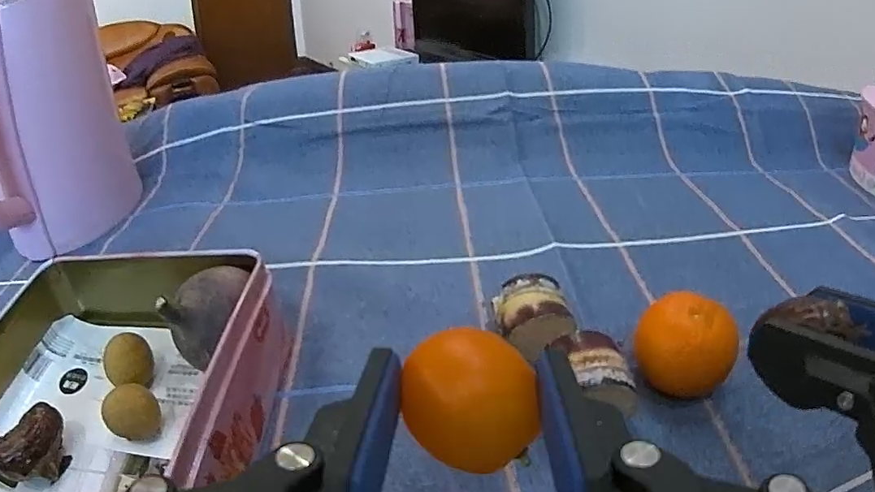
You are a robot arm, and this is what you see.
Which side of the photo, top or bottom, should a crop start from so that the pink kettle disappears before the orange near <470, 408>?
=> top
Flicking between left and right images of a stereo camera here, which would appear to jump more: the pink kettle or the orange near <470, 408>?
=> the orange
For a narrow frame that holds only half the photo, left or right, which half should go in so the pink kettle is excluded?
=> right
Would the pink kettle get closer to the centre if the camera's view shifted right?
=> no
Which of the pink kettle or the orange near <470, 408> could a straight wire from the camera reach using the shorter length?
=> the orange
